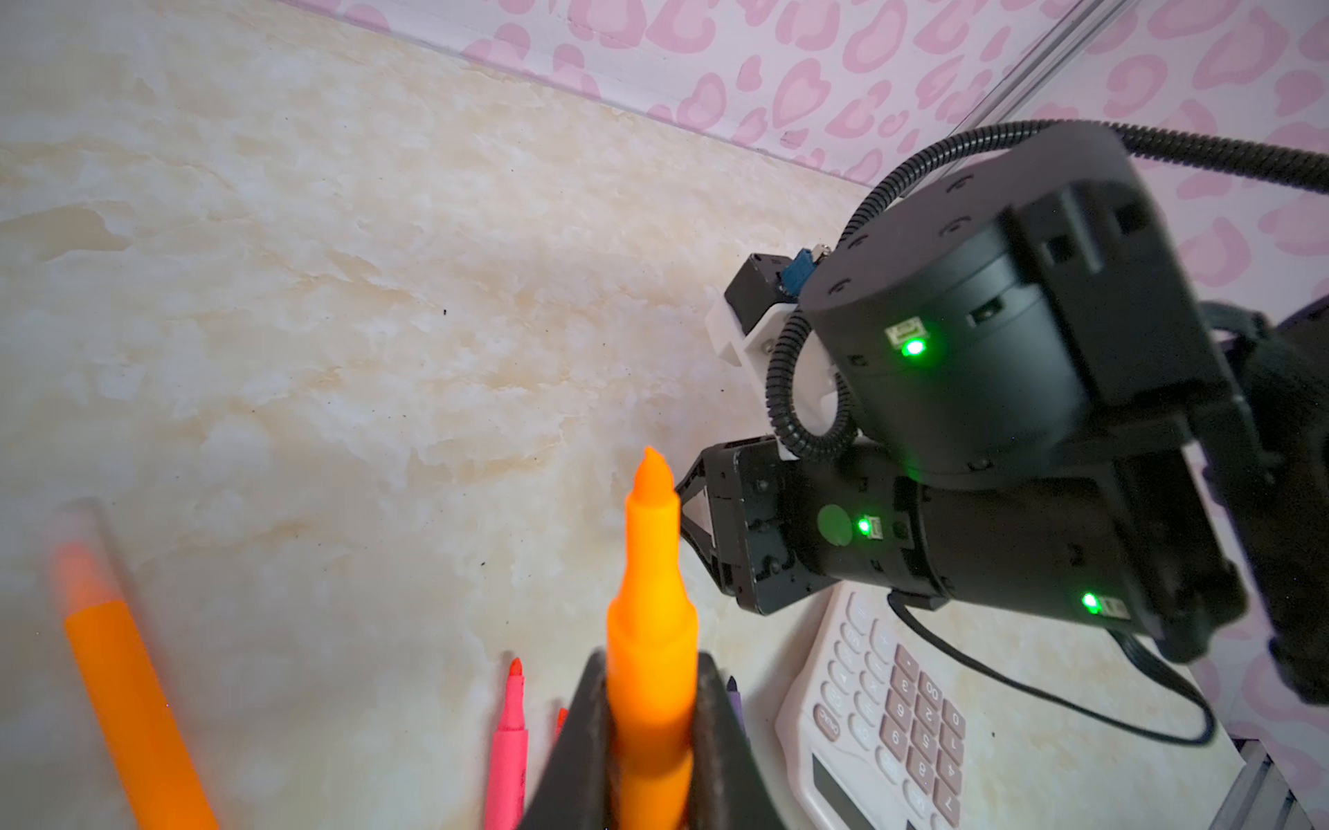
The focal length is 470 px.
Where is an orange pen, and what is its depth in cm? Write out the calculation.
Location: (653, 615)
Endpoints: (608, 638), (697, 640)
Size in pixels = sqrt((697 - 608)**2 + (640 - 638)**2) = 89 px
Physical size ~ 1.4 cm
Depth = focal length * physical size / size in pixels = 470 * 1.4 / 89 = 7.4 cm
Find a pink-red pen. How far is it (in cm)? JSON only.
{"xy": [505, 799], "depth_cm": 18.6}
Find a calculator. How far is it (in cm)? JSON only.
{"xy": [869, 724], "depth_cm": 26.1}
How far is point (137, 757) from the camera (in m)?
0.150
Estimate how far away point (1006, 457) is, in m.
0.111
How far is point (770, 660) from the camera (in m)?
0.277
